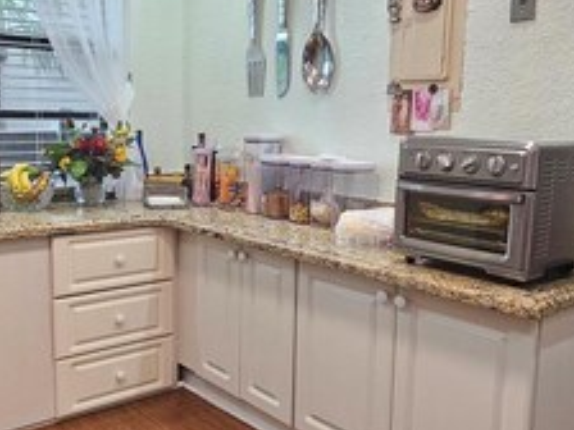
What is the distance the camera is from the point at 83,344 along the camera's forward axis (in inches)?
104

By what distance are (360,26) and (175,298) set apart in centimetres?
136

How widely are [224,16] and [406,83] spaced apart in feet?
3.73

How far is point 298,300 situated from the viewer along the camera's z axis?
2.31 m

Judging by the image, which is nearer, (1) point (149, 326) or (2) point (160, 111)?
(1) point (149, 326)

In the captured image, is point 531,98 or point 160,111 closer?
point 531,98

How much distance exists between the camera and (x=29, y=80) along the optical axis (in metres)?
3.04

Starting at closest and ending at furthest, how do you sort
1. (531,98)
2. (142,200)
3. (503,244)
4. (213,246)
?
(503,244), (531,98), (213,246), (142,200)

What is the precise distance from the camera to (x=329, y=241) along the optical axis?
7.65 feet

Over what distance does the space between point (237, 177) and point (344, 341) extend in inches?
44.3

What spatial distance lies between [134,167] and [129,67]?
501 mm

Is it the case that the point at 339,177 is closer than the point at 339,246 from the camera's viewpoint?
No

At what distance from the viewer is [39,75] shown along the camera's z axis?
3.07 meters

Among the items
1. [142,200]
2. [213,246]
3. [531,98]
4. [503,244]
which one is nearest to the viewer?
[503,244]

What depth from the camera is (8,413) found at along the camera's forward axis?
8.15 feet

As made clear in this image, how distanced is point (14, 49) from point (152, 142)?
0.79 metres

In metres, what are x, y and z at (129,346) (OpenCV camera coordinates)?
(-0.66, 0.55, 2.78)

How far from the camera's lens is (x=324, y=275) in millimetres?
2195

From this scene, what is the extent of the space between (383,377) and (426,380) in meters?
0.16

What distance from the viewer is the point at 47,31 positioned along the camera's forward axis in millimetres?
2937

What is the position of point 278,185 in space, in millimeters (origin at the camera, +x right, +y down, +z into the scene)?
(-42, -124, 2852)

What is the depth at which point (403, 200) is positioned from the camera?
6.59ft

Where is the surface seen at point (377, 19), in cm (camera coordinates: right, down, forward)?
(34, -74, 254)
